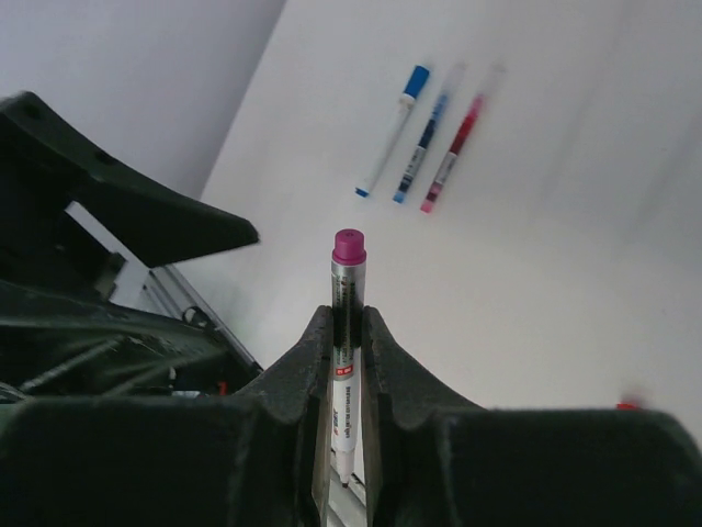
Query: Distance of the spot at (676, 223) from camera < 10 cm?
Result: no
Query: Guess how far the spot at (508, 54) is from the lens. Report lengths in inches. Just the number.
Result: 15.0
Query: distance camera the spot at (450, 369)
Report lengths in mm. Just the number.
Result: 352
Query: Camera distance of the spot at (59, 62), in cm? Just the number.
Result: 57.6
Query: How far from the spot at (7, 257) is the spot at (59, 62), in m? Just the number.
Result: 0.540
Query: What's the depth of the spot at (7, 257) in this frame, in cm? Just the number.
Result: 18.2
